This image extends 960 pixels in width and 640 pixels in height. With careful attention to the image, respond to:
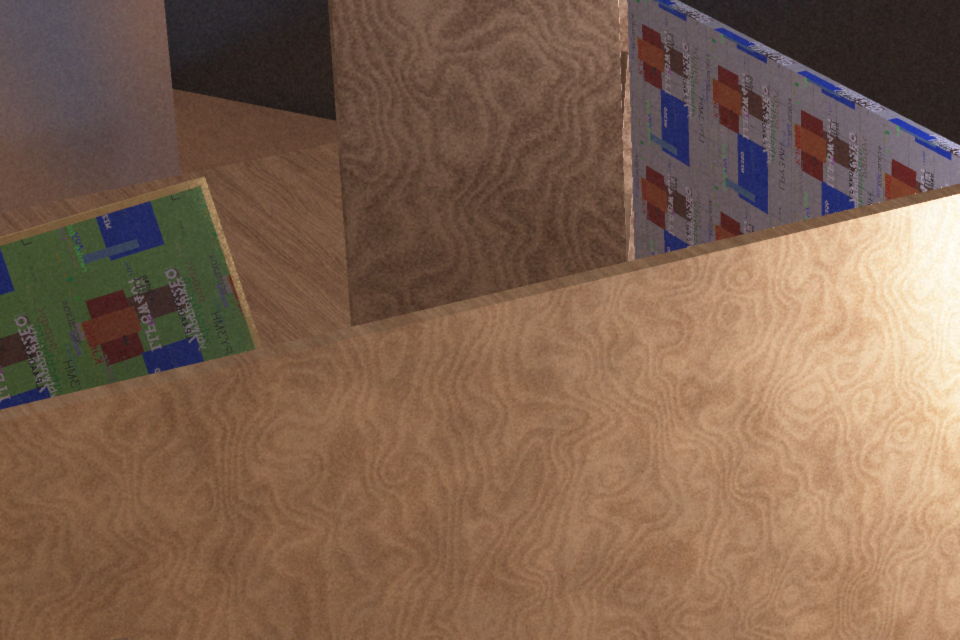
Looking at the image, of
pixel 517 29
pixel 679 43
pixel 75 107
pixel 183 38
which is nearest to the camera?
pixel 517 29

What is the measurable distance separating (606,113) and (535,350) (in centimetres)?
34.4

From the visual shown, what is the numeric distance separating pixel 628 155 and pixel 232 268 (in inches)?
22.54

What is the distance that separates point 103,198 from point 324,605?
1527 millimetres

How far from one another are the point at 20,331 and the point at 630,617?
0.910 meters

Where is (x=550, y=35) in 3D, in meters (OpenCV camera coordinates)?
(0.061, -0.247, 2.574)

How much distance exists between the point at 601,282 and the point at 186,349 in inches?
37.77

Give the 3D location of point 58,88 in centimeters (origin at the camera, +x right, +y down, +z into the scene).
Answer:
(-66.9, -36.7, 470.8)

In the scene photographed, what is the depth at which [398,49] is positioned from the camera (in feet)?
8.493

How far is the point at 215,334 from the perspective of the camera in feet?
10.571

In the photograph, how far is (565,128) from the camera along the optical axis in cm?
260.8

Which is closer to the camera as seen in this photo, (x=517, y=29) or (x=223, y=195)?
(x=517, y=29)

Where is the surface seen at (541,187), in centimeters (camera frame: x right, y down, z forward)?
(5.5, -11.8, 263.2)

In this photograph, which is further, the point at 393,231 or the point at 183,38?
the point at 183,38

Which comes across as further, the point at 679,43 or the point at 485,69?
the point at 679,43

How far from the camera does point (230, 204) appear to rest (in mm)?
3723

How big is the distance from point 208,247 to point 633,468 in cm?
94.3

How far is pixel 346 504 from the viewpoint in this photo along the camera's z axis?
230.3 centimetres

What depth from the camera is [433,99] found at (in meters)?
2.605

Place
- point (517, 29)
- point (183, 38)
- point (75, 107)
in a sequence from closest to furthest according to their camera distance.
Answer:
point (517, 29) < point (75, 107) < point (183, 38)

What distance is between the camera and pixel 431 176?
8.644 ft

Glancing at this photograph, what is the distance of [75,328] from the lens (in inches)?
123.51

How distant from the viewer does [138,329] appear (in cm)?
317.5
